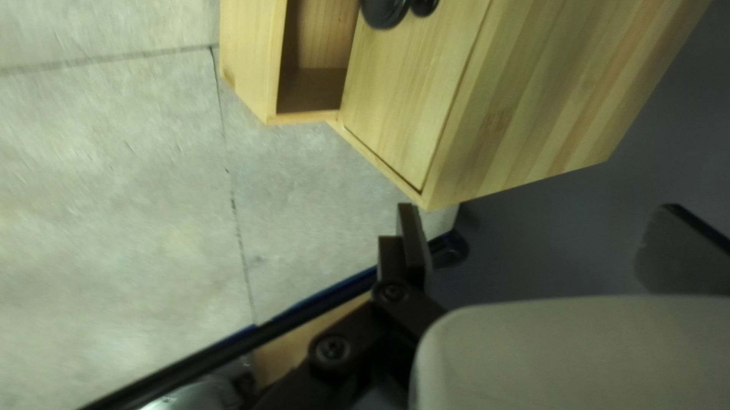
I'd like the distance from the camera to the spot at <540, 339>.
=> 73 millimeters
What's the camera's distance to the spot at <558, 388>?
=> 65 millimeters
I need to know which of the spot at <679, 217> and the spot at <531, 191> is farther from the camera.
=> The spot at <531, 191>
